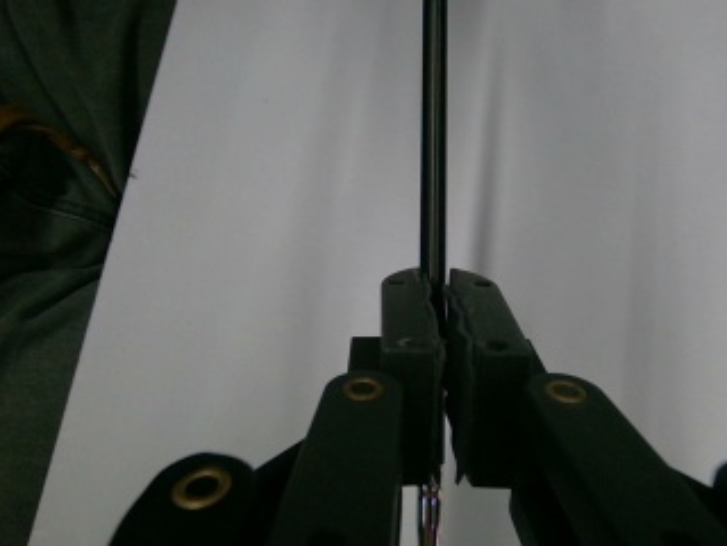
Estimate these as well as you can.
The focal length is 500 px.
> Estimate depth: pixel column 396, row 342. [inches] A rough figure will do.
It's about 3 in away.
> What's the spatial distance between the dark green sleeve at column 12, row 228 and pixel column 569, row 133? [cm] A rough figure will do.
approx 30 cm
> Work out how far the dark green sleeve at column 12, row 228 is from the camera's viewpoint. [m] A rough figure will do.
About 0.28 m.
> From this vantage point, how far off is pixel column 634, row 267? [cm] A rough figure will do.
It's about 18 cm away.
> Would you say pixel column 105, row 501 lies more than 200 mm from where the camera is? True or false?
false
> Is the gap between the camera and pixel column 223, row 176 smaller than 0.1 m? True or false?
false
